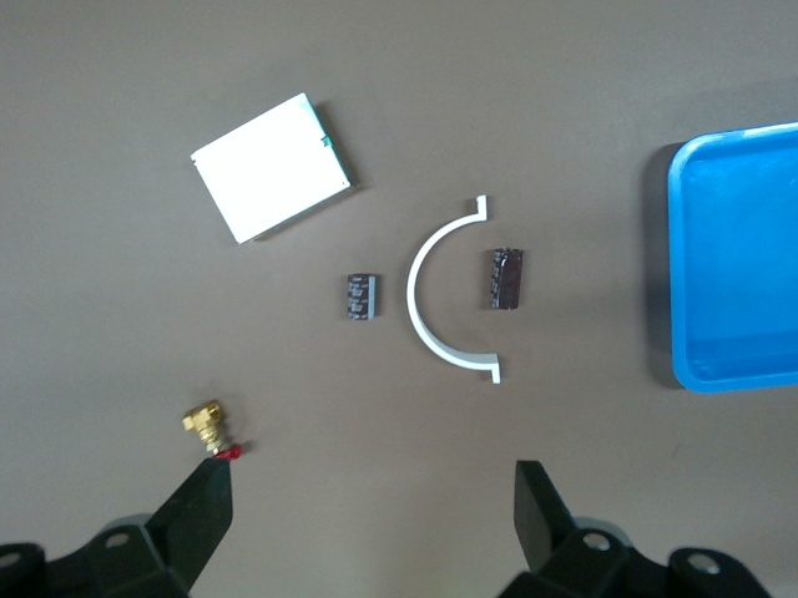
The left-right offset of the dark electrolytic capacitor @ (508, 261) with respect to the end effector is 0.117 m to the right.
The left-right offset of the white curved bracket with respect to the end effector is 0.101 m to the right.
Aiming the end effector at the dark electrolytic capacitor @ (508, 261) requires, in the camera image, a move up.
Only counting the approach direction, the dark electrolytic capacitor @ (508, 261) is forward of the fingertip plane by 0.339 m.
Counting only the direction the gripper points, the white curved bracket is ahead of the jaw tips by 0.359 m.
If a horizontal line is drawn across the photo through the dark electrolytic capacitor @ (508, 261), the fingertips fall below it.
